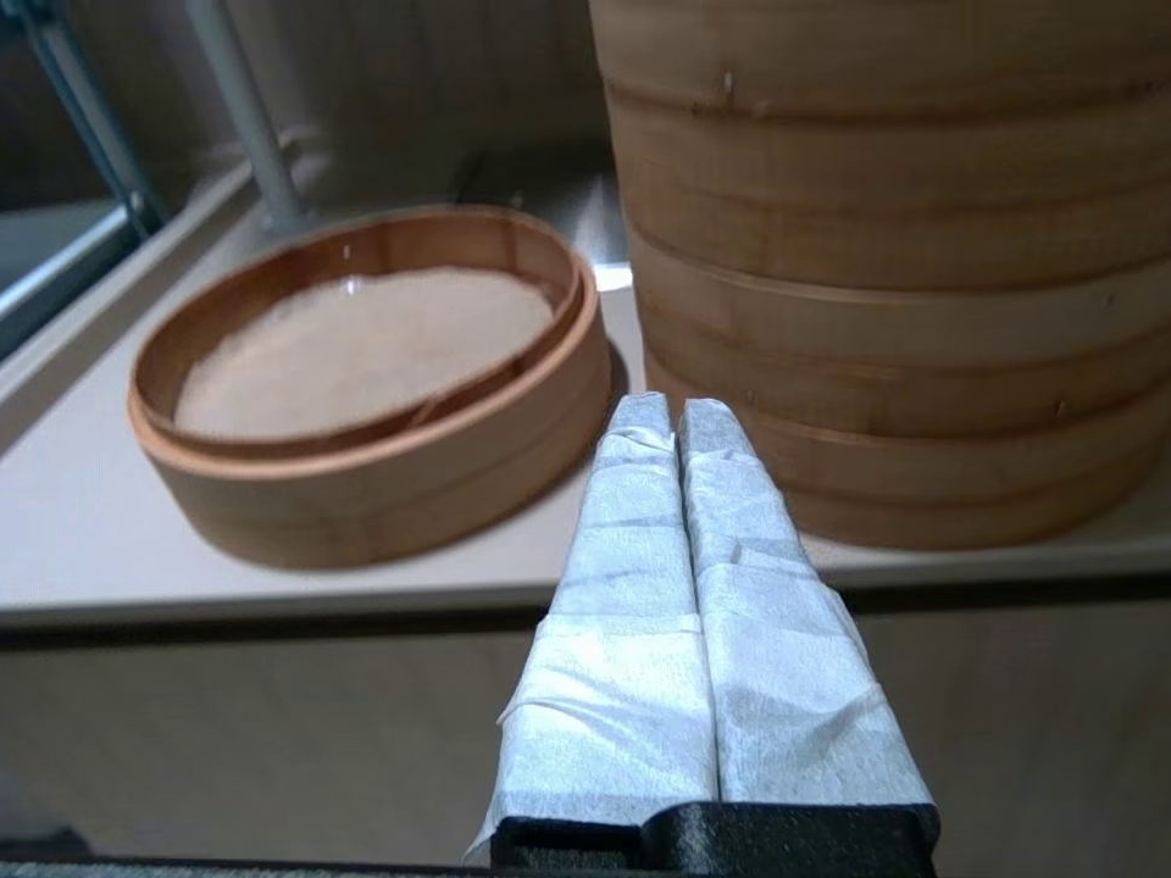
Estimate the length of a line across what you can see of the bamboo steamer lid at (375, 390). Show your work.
Actual span ≈ 23.3 cm
Edge pixels: (159, 474), (596, 306)
Apparent span = √((596 - 159)² + (474 - 306)²) = 468 px
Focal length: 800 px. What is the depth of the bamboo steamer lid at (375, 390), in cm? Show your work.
Depth = focal length · actual span / apparent span = 800 · 23.3 / 468 = 39.8 cm
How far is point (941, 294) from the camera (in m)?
0.28
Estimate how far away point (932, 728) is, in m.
0.42
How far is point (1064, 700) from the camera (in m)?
0.40
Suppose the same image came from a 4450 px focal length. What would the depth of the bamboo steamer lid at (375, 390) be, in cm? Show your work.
Depth = focal length · actual span / apparent span = 4450 · 23.3 / 468 = 221.5 cm
